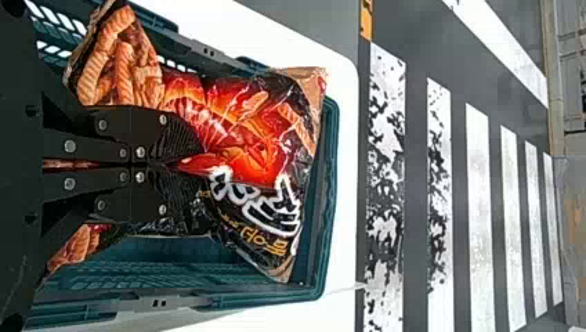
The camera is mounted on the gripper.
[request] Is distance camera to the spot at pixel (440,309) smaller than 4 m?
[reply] Yep.
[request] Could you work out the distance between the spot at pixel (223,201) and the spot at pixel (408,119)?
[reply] 2.12 m.
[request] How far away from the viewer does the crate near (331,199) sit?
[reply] 0.36 m.
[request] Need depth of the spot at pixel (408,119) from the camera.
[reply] 2.15 m.
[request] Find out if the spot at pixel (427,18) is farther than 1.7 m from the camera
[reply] Yep.
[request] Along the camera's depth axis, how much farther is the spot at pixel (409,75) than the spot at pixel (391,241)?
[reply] 0.31 m.
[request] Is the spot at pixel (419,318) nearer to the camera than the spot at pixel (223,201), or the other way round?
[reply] The spot at pixel (223,201).
